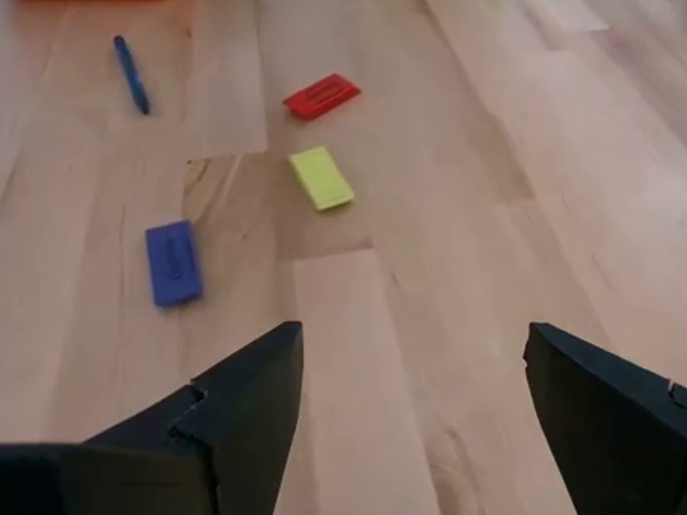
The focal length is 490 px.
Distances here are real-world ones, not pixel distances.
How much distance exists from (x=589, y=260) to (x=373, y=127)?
0.144 m

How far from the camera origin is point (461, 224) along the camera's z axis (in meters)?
0.249

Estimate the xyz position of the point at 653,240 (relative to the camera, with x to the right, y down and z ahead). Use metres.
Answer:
(0.160, -0.009, 0.241)

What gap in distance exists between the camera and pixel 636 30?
368mm

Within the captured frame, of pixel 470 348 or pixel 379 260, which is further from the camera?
pixel 379 260

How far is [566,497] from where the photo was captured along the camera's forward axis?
17.0 cm

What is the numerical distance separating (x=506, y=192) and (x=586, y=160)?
5.9cm

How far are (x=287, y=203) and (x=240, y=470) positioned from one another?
7.82 inches

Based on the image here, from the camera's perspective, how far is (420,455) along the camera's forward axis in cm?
18.1

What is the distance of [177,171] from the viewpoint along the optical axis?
274 mm

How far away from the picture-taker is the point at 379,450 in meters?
0.182

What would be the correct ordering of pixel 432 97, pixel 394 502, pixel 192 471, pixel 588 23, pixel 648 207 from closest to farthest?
1. pixel 192 471
2. pixel 394 502
3. pixel 648 207
4. pixel 432 97
5. pixel 588 23

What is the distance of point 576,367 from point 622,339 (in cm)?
15.2

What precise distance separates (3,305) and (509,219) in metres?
0.241

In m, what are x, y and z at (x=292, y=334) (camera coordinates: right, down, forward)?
(-0.010, 0.015, 0.099)

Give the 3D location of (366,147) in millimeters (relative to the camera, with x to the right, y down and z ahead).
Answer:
(14, -64, 286)

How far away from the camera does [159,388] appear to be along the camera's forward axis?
0.198 meters

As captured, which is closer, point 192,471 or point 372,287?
point 192,471

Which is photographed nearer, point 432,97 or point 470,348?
point 470,348

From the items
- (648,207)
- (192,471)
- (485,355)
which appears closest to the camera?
(192,471)

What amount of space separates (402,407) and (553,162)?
173 millimetres

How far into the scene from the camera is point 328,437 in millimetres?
186

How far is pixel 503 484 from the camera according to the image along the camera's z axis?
0.174 meters
